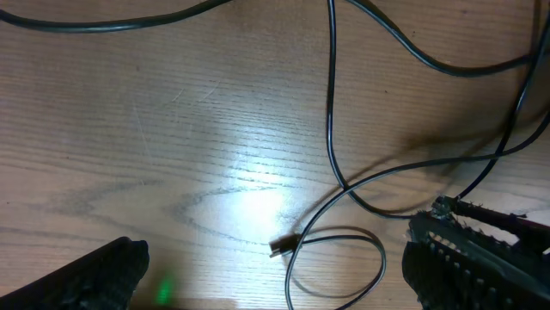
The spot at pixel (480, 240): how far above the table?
98mm

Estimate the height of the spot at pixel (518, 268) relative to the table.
121mm

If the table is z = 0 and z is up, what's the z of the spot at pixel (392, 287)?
0mm

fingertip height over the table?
150mm

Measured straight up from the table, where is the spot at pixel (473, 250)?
103mm

